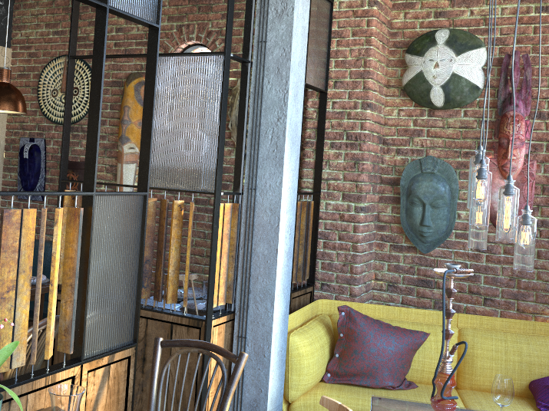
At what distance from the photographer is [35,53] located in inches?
233

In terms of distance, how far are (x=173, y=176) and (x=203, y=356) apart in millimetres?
859

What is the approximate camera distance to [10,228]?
2022 mm

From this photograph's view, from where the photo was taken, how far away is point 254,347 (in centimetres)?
338

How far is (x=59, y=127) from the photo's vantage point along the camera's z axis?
5.80m

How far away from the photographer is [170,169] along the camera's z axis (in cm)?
328

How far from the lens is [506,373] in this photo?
158 inches

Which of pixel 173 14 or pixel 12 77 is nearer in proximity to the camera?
pixel 173 14

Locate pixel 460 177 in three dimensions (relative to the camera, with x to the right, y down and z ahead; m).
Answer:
(1.19, -0.18, 4.45)

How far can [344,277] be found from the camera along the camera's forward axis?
173 inches

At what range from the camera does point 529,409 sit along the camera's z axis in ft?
12.3

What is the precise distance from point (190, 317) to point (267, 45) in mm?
1373

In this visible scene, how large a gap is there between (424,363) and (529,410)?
587 millimetres

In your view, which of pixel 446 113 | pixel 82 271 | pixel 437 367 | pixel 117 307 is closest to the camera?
pixel 82 271

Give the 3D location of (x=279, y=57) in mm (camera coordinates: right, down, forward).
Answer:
(25, -727, 3298)

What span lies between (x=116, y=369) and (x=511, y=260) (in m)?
2.73

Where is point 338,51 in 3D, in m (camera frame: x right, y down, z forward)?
(0.42, -1.00, 4.38)

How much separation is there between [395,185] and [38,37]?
3.50m

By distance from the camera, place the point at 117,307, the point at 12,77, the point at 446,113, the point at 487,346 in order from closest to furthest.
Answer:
the point at 117,307 < the point at 487,346 < the point at 446,113 < the point at 12,77

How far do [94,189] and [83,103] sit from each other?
3.55 metres

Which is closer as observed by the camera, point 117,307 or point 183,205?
point 117,307

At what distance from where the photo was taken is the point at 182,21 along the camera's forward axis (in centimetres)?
528

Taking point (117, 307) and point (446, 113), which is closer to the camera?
point (117, 307)
